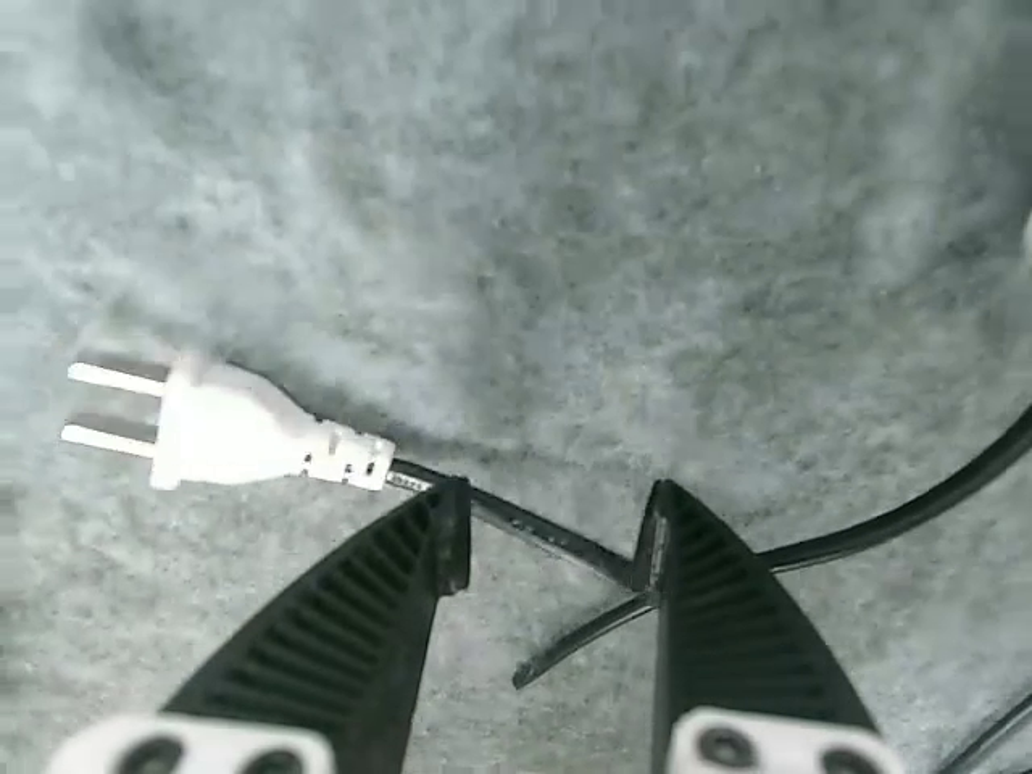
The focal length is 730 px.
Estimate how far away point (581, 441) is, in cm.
13.1
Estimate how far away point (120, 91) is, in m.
0.10
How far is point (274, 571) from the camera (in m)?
0.15
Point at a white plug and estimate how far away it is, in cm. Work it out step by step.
Position in the image: (228, 428)
Endpoints: (228, 365), (228, 484)
Apparent size = 484 - 365 = 119 px
Physical size: about 2.2 cm
Depth = focal length * physical size / apparent size = 730 * 2.2 / 119 = 13.5 cm
